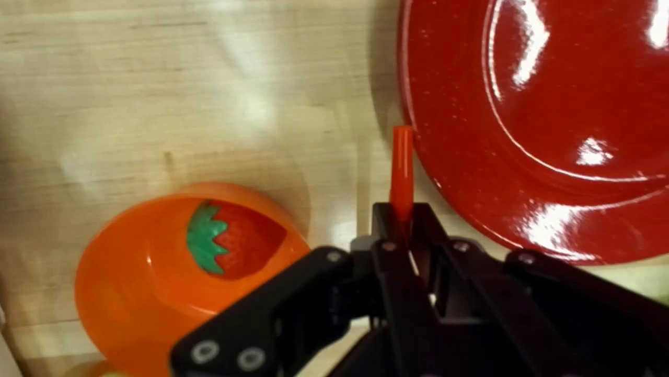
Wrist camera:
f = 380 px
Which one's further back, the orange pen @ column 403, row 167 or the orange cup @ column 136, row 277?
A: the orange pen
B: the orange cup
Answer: B
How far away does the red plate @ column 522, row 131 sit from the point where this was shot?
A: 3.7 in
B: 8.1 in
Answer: B
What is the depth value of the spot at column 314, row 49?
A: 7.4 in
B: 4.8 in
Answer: A
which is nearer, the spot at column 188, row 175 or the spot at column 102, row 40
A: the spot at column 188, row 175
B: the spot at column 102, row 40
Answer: B
